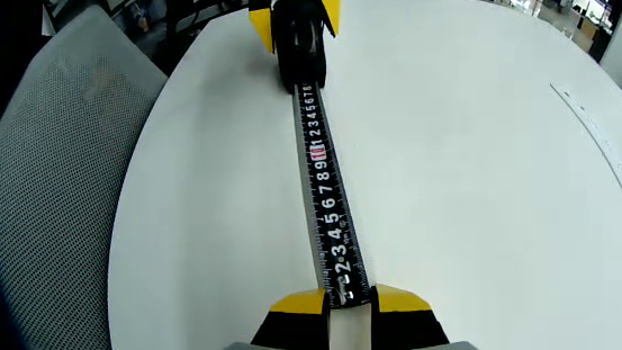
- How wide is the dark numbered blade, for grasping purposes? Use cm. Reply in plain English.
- I'd say 2.5 cm.
